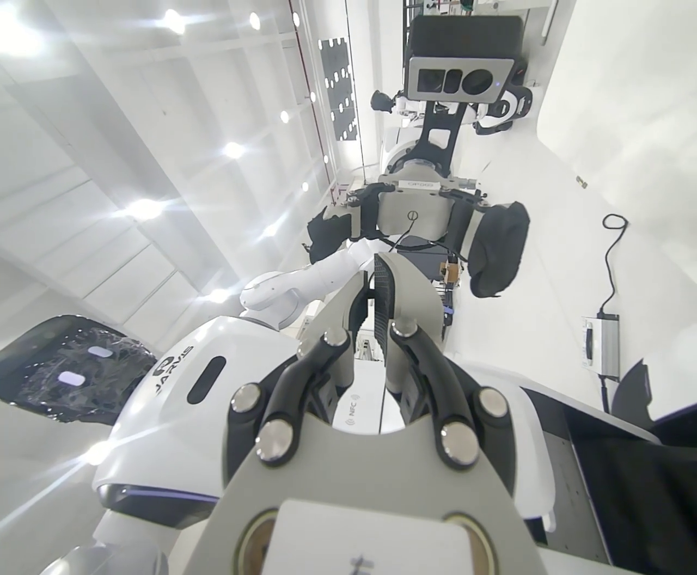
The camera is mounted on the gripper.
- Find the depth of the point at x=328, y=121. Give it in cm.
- 689.1 cm
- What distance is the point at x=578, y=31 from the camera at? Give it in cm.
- 37.1 cm
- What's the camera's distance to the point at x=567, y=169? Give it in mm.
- 1540 mm
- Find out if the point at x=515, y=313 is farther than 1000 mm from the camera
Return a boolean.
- true
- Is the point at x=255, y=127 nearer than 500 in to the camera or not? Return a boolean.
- true
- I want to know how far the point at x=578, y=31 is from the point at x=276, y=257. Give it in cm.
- 658.9 cm
